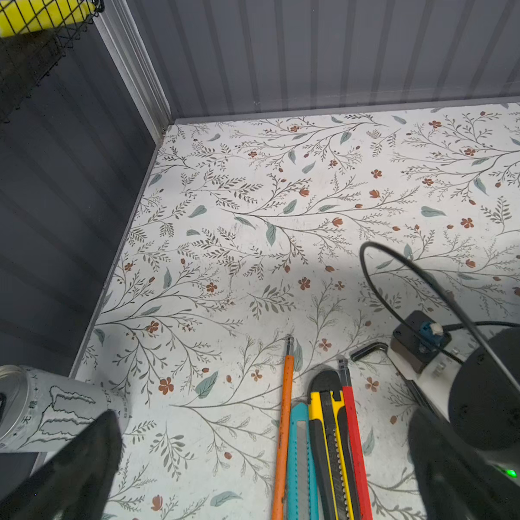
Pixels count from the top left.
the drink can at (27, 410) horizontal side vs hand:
left
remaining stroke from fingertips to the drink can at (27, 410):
8.7 cm
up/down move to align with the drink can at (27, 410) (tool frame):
10.1 cm down
